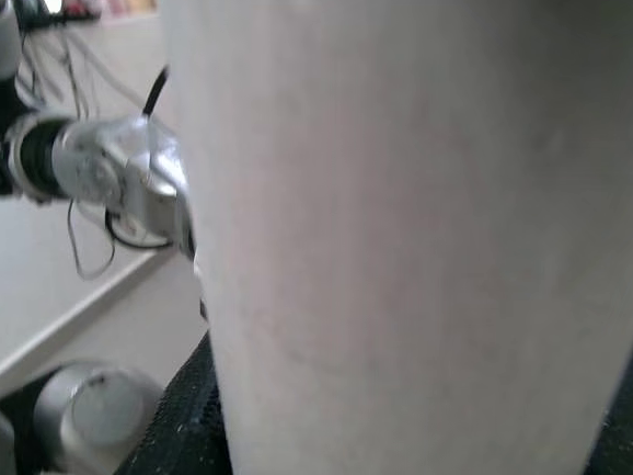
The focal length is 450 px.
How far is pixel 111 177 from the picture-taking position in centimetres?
30.6

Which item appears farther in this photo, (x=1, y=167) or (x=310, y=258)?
(x=1, y=167)

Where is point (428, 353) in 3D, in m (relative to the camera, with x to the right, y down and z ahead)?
(0.013, 0.013, 0.051)

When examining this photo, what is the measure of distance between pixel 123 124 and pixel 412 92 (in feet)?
1.06

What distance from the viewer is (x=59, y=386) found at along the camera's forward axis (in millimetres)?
323

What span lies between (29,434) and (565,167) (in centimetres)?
38.2

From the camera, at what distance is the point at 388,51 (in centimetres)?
4.1

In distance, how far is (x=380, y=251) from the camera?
0.05 meters

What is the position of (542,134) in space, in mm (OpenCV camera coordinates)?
(22, -10, 42)

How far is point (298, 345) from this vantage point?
0.05 m

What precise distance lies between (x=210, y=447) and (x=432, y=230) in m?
0.05

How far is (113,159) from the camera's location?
0.999ft

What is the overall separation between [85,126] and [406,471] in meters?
0.34

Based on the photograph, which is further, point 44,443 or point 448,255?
point 44,443

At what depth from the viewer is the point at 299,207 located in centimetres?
4.9

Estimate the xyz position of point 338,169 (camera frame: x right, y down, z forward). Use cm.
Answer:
(0.2, -0.7, 4.6)

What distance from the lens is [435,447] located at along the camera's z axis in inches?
2.20

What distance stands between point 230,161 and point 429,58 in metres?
0.02

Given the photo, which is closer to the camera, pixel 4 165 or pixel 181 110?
pixel 181 110

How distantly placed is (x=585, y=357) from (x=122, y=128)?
1.073ft

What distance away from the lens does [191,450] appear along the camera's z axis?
64 millimetres
